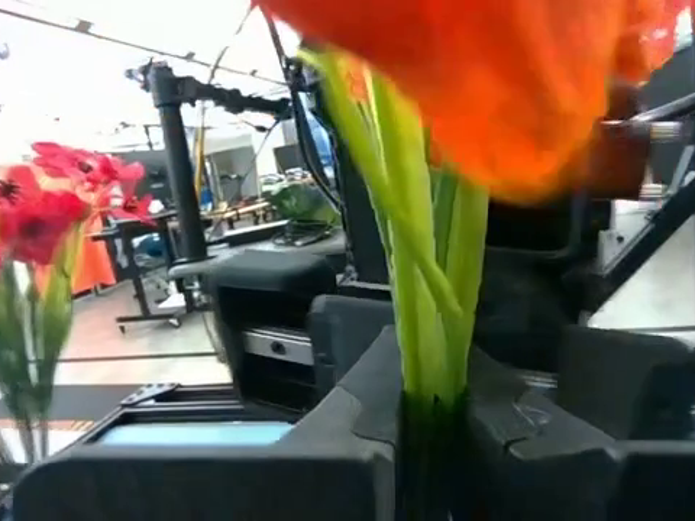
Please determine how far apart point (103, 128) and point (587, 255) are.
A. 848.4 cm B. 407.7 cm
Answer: B. 407.7 cm
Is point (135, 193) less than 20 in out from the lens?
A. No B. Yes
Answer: B. Yes
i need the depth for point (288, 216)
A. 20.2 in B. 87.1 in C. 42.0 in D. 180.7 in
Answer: C. 42.0 in
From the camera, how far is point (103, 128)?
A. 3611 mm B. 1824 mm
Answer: A. 3611 mm
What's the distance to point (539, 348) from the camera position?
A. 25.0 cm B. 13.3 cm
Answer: B. 13.3 cm
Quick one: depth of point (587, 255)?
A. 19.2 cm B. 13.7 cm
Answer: B. 13.7 cm
